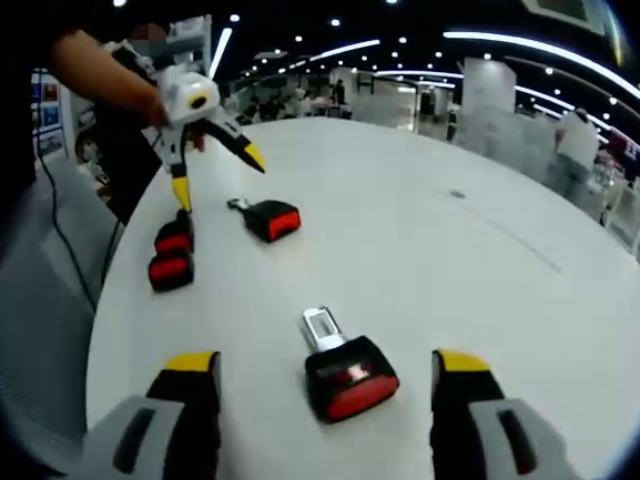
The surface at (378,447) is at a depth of 98 millimetres.
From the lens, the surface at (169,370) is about 67 millimetres away.
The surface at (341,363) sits 123 millimetres from the camera.
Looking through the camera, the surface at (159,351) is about 148 millimetres away.
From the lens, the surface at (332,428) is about 111 millimetres away.
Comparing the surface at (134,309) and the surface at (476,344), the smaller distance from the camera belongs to the surface at (476,344).
